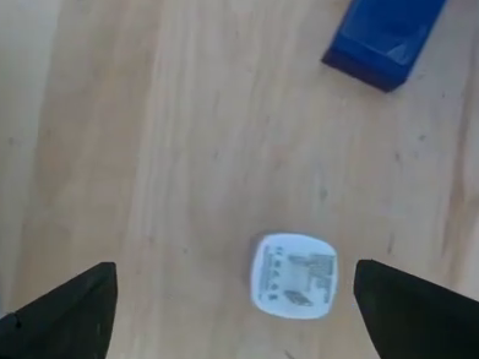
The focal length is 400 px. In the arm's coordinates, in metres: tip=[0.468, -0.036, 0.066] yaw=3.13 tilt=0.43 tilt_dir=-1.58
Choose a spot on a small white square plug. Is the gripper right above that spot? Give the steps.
Small white square plug: pixel (295, 275)
Where the gripper would land: (221, 260)
Offset right in the picture ≈ 0.025 m
Offset up in the picture ≈ -0.004 m
Picture right, in the arm's axes = (cos(yaw), sin(yaw)) = (cos(3.13), sin(3.13)) = (-1.000, 0.012)
Picture up, in the arm's axes = (-sin(yaw), cos(yaw)) = (-0.012, -1.000)
Move = offset right · picture right + offset up · picture up = 0.025 · (-1.000, 0.012) + (-0.004) · (-0.012, -1.000) = (-0.025, 0.004) m
Goal = tip + move = (0.468, -0.036) + (-0.025, 0.004) = (0.443, -0.032) m
Length of the move = √((-0.025)² + 0.004²) = 0.025 m
Lined up (within 0.02 m)? 0.025 ≥ 0.02, so no
